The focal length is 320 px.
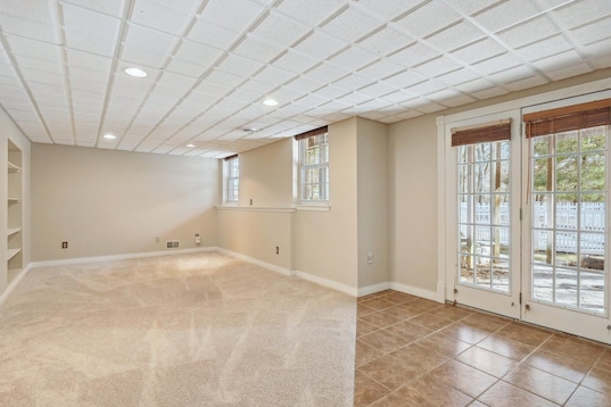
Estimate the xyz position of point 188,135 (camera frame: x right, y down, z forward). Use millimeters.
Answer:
(-1940, -1123, 5534)

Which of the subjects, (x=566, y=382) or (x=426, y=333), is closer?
(x=566, y=382)

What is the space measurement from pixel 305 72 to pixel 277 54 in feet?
1.26

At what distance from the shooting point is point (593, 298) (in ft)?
8.63

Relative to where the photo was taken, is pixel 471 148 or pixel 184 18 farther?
pixel 471 148

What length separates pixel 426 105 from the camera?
12.0 ft

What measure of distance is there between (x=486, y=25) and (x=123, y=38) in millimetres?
2425

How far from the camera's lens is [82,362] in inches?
96.7

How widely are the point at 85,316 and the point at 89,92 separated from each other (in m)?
2.34

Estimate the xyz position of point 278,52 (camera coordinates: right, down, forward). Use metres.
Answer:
(-0.20, -1.14, 2.49)

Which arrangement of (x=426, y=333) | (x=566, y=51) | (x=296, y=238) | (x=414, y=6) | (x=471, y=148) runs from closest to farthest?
(x=414, y=6) < (x=566, y=51) < (x=426, y=333) < (x=471, y=148) < (x=296, y=238)

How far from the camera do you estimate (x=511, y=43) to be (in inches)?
89.4

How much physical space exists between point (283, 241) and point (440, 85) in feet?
11.3

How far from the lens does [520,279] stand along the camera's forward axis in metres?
3.09

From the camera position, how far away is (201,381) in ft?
7.02

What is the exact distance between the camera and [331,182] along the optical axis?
4.58m

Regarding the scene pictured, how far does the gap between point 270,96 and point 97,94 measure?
5.93 feet

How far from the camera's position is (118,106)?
3.93 m

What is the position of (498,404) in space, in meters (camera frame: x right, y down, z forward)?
(1.18, 1.22, 1.83)

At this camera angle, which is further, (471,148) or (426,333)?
(471,148)

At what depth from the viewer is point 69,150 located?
6.61 m

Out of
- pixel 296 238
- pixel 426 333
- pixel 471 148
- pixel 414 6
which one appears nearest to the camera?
pixel 414 6

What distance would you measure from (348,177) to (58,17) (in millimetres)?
3129
